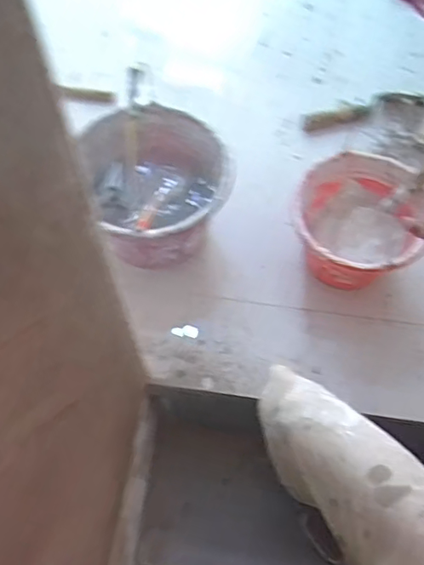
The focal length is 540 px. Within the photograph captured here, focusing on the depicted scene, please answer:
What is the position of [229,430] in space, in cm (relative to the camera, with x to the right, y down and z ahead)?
(3.6, 30.4, 110.6)

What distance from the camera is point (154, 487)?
42.26 inches

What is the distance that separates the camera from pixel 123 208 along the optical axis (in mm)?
929

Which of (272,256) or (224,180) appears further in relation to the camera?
(272,256)

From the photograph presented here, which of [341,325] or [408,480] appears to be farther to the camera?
[341,325]

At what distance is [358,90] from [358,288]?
538 mm

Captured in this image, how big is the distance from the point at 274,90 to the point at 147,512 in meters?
0.999

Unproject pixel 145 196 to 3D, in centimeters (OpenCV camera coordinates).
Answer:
(-11.8, -15.1, 95.2)

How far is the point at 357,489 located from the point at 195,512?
542mm

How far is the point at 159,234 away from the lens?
854 mm

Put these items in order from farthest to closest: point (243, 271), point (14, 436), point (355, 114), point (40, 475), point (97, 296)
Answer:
point (355, 114) > point (243, 271) > point (97, 296) > point (40, 475) > point (14, 436)

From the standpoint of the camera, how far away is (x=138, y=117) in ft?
3.154

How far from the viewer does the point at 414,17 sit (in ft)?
4.709

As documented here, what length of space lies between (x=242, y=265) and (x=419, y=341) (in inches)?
13.80

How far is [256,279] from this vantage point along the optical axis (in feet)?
3.287

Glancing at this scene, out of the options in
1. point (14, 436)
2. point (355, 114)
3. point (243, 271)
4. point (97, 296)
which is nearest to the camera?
point (14, 436)

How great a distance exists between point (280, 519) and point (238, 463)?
0.431 ft

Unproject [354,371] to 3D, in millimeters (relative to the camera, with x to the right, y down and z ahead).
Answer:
(255, 159, 954)

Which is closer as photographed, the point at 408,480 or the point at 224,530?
the point at 408,480

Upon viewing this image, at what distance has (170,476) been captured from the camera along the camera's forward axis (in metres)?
1.071

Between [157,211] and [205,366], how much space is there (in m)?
0.288

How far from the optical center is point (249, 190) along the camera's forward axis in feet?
3.670

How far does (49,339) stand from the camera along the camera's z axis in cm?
42.1
